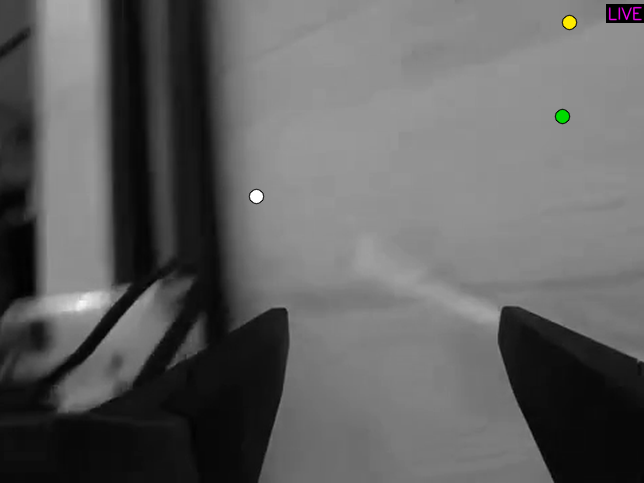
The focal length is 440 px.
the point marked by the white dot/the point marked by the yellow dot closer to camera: the point marked by the yellow dot
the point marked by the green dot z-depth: 17 centimetres
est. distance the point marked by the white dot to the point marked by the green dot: 16 centimetres
